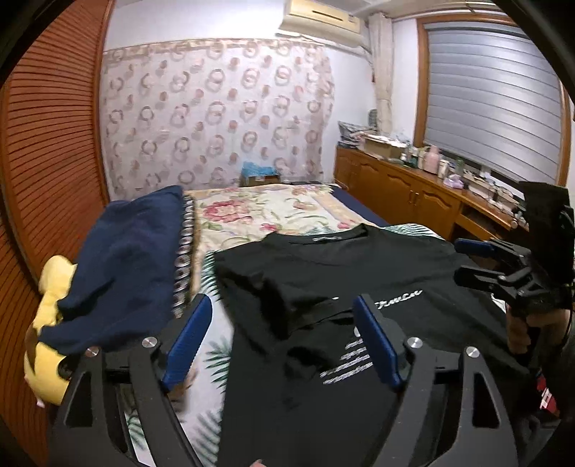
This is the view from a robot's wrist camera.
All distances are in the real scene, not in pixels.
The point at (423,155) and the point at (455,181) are 0.47 metres apart.
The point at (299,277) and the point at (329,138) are 2.14 metres apart.
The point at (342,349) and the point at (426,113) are 2.20 metres apart.
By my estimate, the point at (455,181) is 1.17 metres from the camera.
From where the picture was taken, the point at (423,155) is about 1.51 metres away.
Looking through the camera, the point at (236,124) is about 1.76 metres away.
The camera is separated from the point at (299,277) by 0.31 metres.
